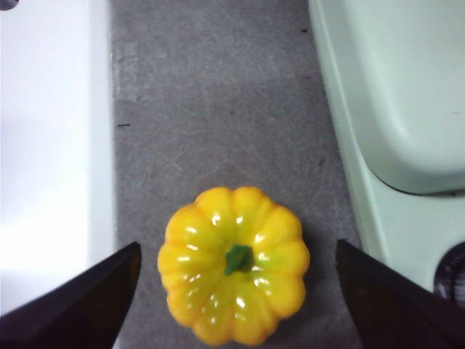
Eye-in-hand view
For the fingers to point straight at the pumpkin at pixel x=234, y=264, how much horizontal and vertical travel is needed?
For the TCP to aim directly at the pumpkin at pixel x=234, y=264, the required in-plane correction is 0.1 in left and 0.8 in down.
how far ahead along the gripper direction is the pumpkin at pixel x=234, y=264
The along-axis distance from the fingertips to the pumpkin at pixel x=234, y=264 works out to 0.8 in.
